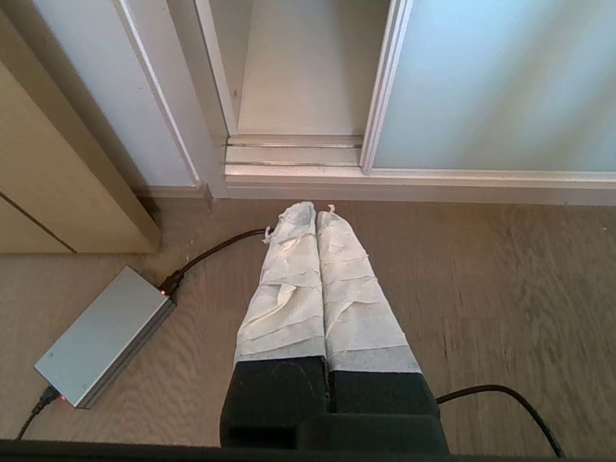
1. Given the point at 199,363 and the point at 565,222, return the one farther from the camera.
the point at 565,222
2. farther from camera: the point at 494,432 than the point at 31,18? Yes or no?
yes
3. I need to know: is the point at 38,122 over 170 mm from the camera? Yes or no?
yes
4. Can you tell me which is farther away, the point at 30,77 or the point at 15,223?
the point at 15,223
